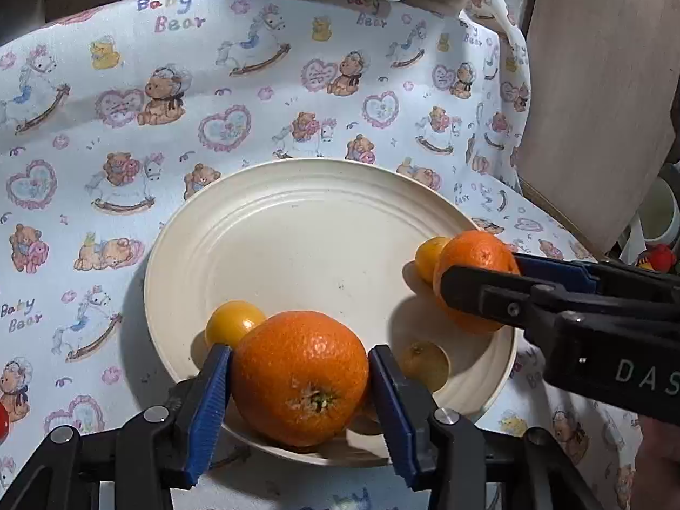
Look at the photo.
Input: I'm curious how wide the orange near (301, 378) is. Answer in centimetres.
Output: 4.3 cm
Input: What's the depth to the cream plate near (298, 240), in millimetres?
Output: 198 mm
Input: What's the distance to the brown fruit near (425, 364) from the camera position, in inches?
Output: 5.1 in
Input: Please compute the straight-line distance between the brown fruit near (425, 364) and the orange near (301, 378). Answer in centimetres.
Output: 6.5 cm
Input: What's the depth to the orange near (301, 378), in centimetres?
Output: 9.3 cm
